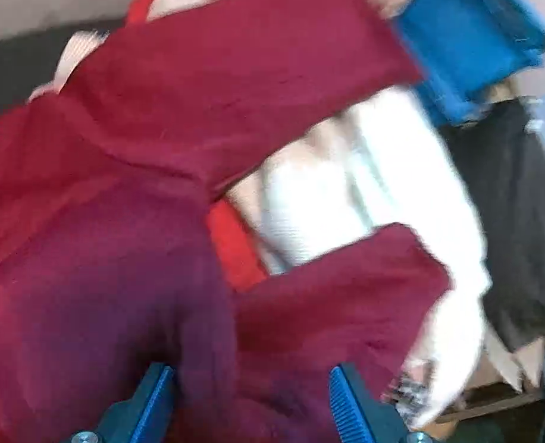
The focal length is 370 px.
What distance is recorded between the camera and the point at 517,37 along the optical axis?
0.433 meters

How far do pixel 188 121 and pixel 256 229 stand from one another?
74 millimetres

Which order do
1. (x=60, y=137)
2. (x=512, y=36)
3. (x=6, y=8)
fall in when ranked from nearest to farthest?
(x=60, y=137), (x=6, y=8), (x=512, y=36)

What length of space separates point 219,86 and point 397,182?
4.77 inches

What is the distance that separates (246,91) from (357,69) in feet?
0.238

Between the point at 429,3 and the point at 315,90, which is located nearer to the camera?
the point at 315,90

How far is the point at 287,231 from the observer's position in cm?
21.1

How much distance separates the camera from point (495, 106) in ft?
1.771

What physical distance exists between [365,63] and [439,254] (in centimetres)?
13.3

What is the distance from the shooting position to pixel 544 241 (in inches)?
18.79

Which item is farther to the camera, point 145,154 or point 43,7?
point 43,7

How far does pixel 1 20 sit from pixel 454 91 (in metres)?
0.663

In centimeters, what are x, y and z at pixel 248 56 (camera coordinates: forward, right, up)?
(19.9, -1.2, 9.7)

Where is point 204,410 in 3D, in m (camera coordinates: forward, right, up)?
(0.116, -0.024, -0.067)

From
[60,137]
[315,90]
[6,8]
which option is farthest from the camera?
[6,8]

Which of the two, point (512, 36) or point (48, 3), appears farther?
point (512, 36)

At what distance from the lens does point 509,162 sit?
19.58 inches

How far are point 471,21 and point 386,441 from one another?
2.042 feet

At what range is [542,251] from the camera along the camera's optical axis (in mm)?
483

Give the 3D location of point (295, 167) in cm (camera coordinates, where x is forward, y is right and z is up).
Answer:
(21.2, 1.3, 3.2)

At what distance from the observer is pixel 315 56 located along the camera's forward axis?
208 millimetres

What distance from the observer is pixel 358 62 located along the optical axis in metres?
0.213

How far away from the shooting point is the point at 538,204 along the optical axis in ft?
1.555
